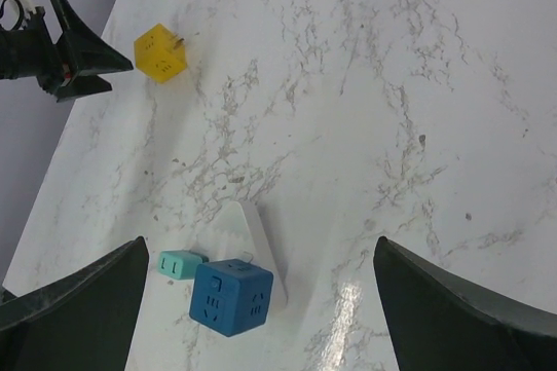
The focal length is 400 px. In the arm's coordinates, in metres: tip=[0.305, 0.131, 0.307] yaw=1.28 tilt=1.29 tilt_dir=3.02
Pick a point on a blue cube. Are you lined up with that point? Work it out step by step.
Blue cube: pixel (231, 293)
Where the gripper would land if it went straight down: (417, 311)
Offset right in the picture: about -0.151 m
Offset up in the picture: about 0.019 m
Picture right, in the arm's axes = (cos(yaw), sin(yaw)) = (cos(1.28), sin(1.28)) = (0.287, 0.958)
Picture up, in the arm's axes = (-sin(yaw), cos(yaw)) = (-0.958, 0.287)
Move = offset right * picture right + offset up * picture up = -0.151 * (0.287, 0.958) + 0.019 * (-0.958, 0.287) = (-0.062, -0.139) m
Goal = tip + move = (0.305, 0.131) + (-0.062, -0.139) = (0.243, -0.008) m
Distance to move = sqrt((-0.062)^2 + (-0.139)^2) = 0.152 m
Lined up (within 0.02 m)? 0.152 >= 0.02, so no
